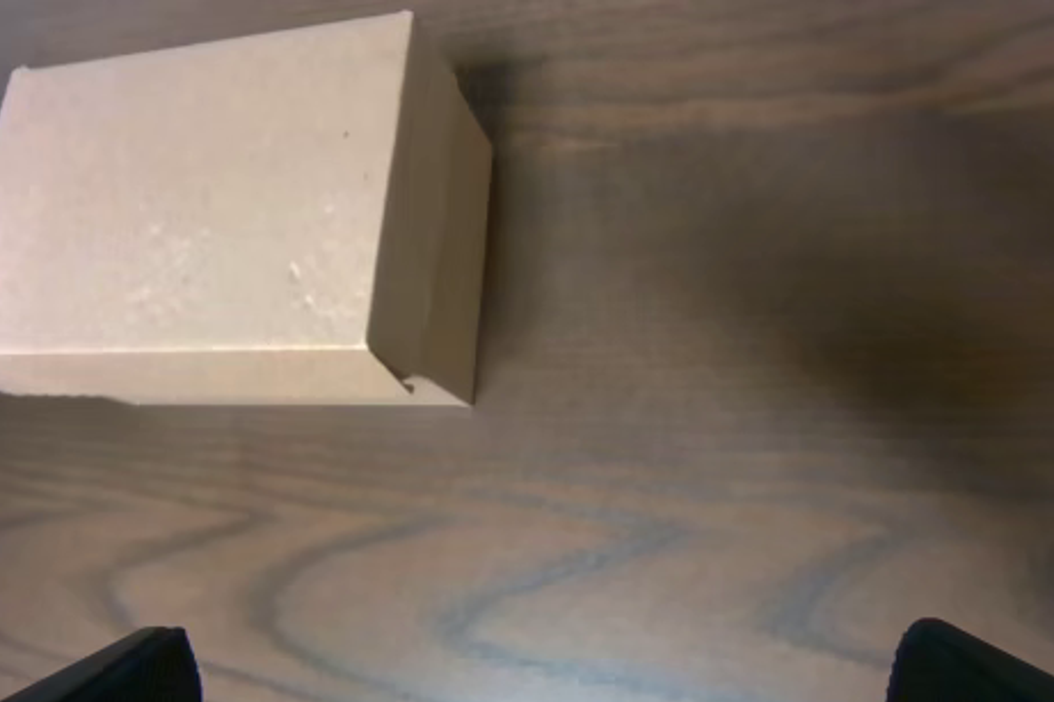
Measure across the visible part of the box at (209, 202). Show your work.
True span ≈ 14.4 cm
Edges: (209, 44), (209, 403)
Apparent span = 403 - 44 = 359 px
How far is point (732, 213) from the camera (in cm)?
32.9
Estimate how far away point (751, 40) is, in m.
0.346
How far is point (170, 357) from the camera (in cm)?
26.4
